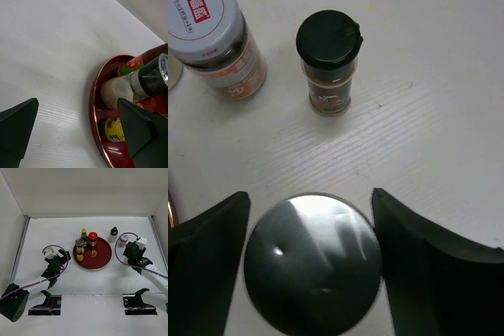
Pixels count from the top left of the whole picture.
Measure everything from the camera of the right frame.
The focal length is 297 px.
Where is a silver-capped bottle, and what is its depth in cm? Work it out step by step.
Position in the image: (313, 265)
Edge pixels: (244, 264), (381, 264)
Apparent size = 381 − 244 = 137 px
True size ≈ 4.8 cm
Distance from the camera = focal length × true size ÷ apparent size = 297 × 4.8 ÷ 137 = 10.4 cm
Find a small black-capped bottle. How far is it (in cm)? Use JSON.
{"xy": [329, 61], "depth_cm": 17.9}
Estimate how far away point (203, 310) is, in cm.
9.0
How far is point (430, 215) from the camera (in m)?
0.264
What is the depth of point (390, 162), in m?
0.273
